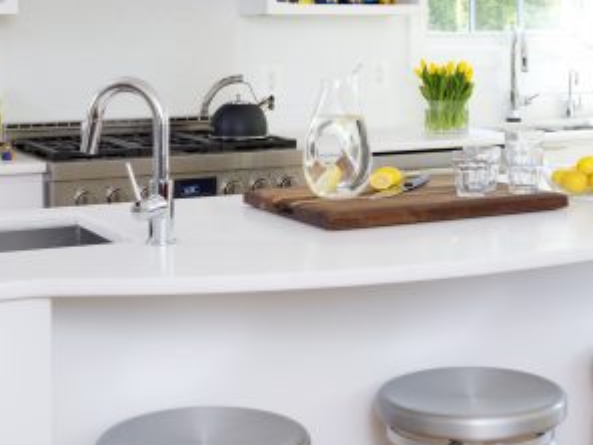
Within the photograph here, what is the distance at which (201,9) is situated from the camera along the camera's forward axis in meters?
5.41

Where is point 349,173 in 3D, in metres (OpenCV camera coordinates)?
(0.12, -0.11, 3.01)

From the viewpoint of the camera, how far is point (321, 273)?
7.87ft

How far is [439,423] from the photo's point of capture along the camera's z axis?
2.52 metres

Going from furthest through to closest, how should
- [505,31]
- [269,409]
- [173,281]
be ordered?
1. [505,31]
2. [269,409]
3. [173,281]

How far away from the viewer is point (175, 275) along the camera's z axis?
237cm

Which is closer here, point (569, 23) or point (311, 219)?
point (311, 219)

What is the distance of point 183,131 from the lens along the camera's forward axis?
5.37 m

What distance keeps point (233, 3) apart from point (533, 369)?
9.21 ft

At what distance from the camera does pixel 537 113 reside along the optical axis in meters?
6.22

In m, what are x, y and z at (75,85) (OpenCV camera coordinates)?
(-0.85, -0.53, 5.24)

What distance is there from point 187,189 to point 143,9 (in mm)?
987

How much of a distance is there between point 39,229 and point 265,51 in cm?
260

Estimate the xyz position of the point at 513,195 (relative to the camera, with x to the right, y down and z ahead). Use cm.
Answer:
(50, -6, 308)

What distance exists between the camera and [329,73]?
568 cm

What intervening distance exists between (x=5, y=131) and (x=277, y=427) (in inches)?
117

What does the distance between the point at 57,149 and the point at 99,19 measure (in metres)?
0.68

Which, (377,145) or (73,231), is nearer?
(73,231)

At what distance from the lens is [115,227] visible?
9.73 feet

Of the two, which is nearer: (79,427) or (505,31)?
(79,427)

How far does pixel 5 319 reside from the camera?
7.70 ft

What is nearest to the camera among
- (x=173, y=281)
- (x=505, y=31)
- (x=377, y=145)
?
(x=173, y=281)

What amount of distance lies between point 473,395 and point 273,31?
3.17m
